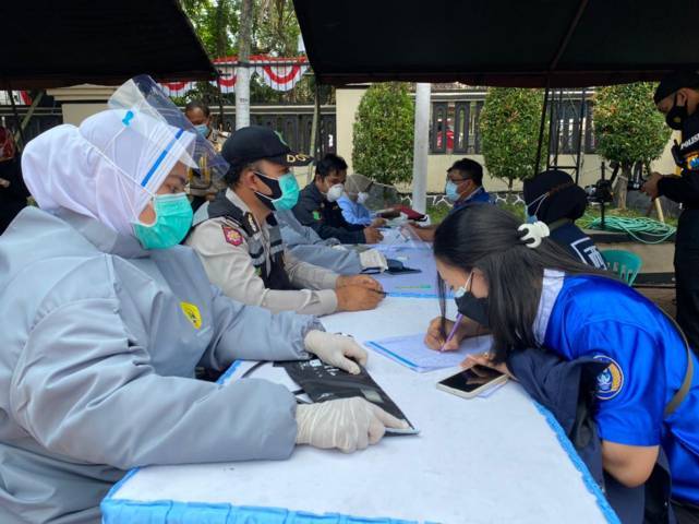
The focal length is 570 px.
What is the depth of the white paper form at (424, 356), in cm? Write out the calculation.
Edge pixels: (365, 345), (491, 345)
Actual size across the view ≈ 36.7 cm
Size in the image = 491 - 365 = 126 px
Distance = focal length × actual size / size in the image = 570 × 36.7 / 126 = 166.0 cm
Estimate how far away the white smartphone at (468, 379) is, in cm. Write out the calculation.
Edge pixels: (436, 386), (508, 377)
Actual size across the view ≈ 18.1 cm
Size in the image = √((508 - 436)² + (386 - 377)²) = 73 px
Distance = focal length × actual size / size in the image = 570 × 18.1 / 73 = 141.3 cm
